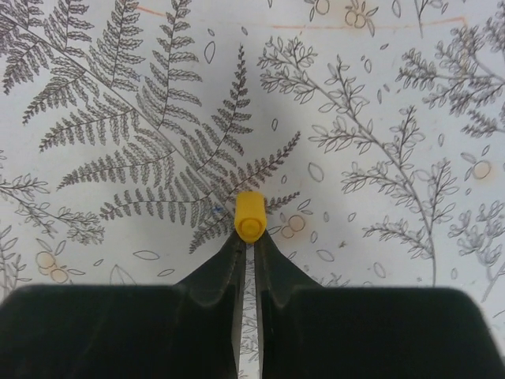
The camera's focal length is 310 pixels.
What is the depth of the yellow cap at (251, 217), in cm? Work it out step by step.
True size ≈ 1.2 cm
Edge pixels: (235, 217), (265, 217)
Size in pixels = 265 - 235 = 30 px
Distance = focal length × true size / size in pixels = 310 × 1.2 / 30 = 12.4 cm
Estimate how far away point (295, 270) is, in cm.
9.1
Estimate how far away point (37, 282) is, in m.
0.15
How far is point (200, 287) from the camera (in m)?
0.08
